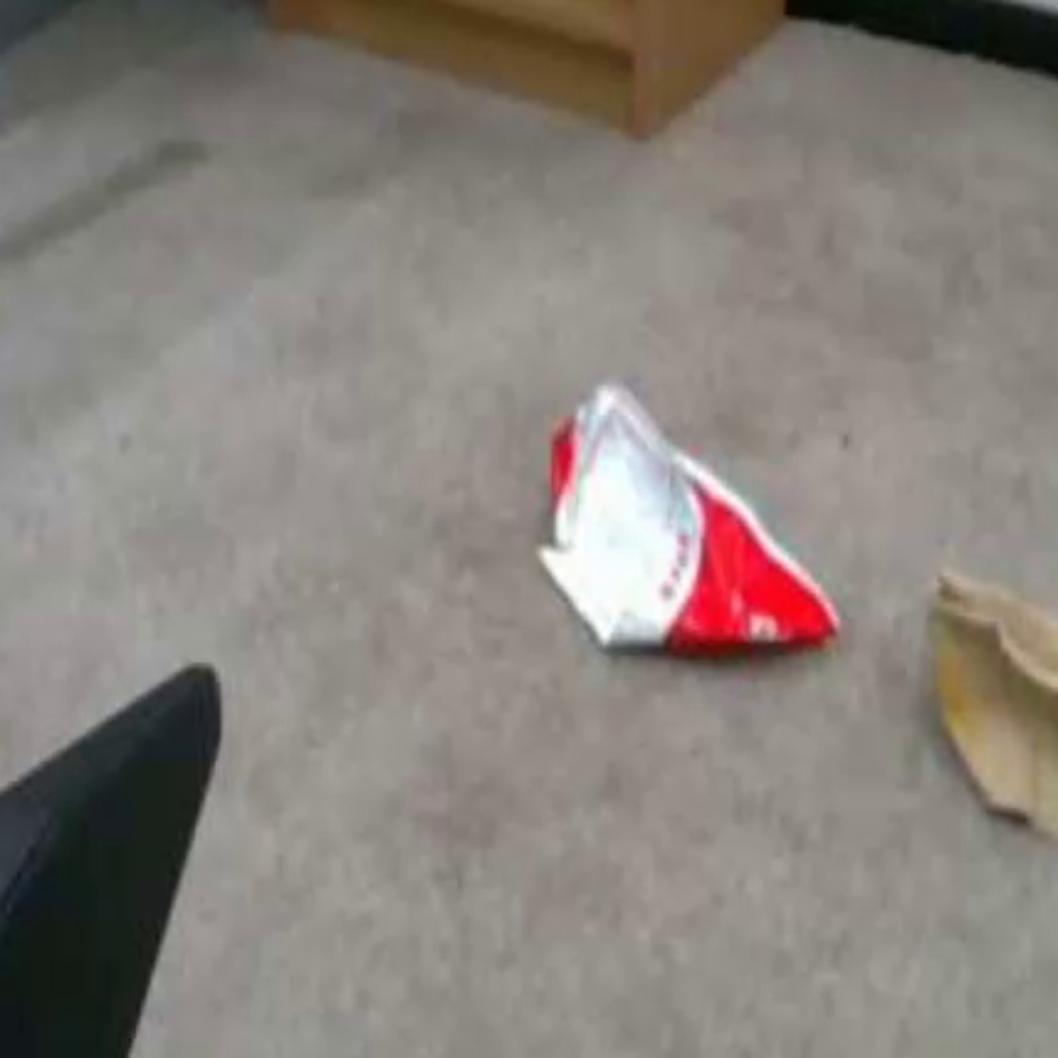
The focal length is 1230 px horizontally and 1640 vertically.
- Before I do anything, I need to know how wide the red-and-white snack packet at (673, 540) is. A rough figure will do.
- 0.10 meters
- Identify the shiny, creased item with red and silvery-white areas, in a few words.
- An empty-looking packet or wrapper
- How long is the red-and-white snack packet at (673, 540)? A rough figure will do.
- 0.14 meters
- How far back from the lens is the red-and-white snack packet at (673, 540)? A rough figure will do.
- 0.58 meters
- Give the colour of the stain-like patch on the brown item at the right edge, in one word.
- Yellow
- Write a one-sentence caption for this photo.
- A crumpled red and white wrapper lies on a greyish carpet near a piece of brown paper or card.
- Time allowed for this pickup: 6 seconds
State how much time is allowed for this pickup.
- 6 seconds
